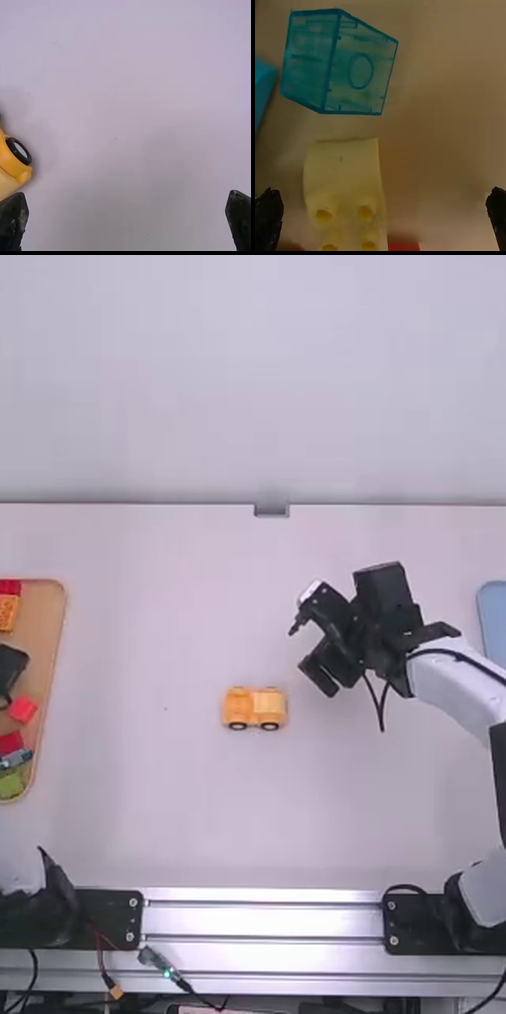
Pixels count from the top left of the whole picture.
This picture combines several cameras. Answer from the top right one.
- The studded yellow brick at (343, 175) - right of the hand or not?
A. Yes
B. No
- B. No
